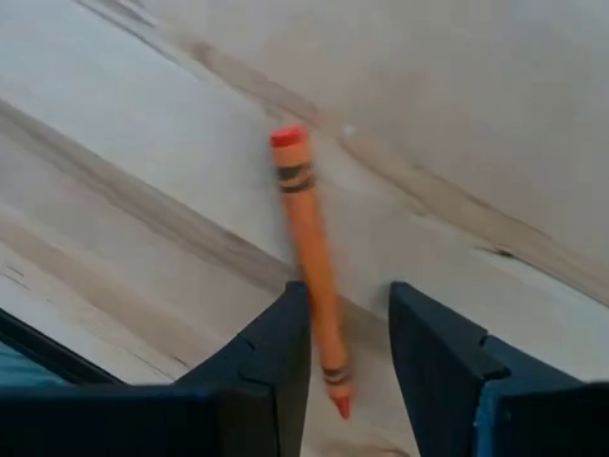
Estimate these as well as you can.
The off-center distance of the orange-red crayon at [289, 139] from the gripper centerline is 17 millimetres left.
